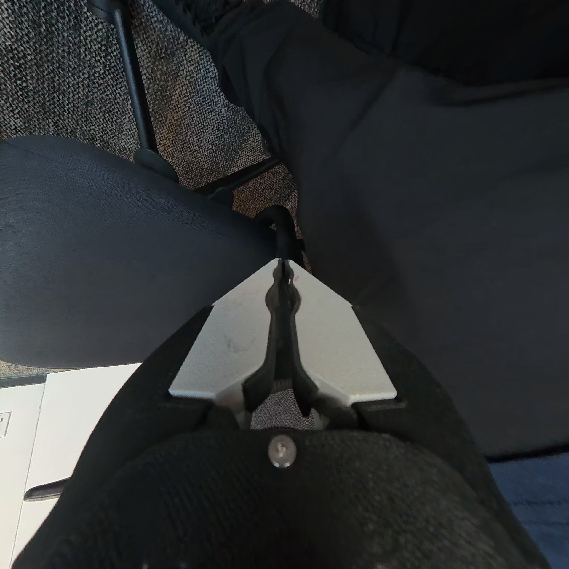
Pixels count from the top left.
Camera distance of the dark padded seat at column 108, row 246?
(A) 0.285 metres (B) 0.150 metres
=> A
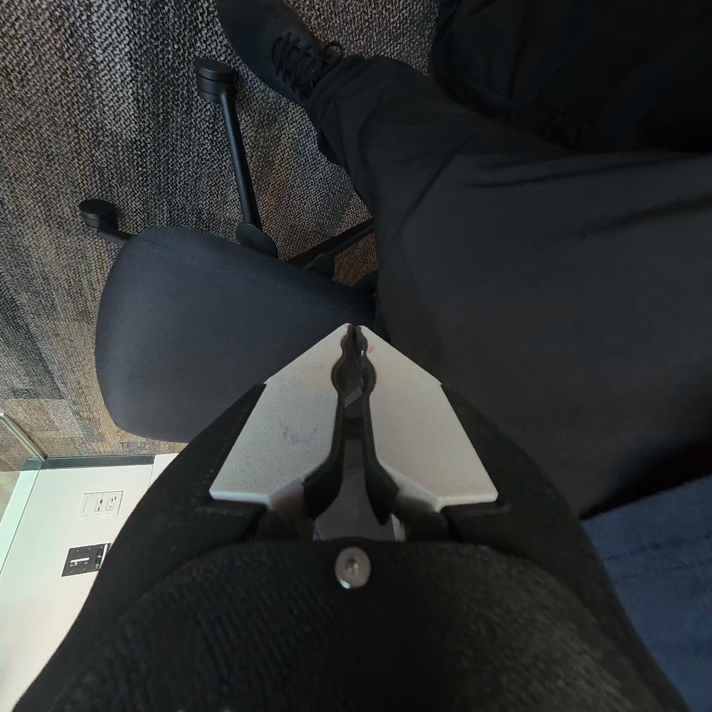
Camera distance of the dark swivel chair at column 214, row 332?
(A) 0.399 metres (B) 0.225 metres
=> A
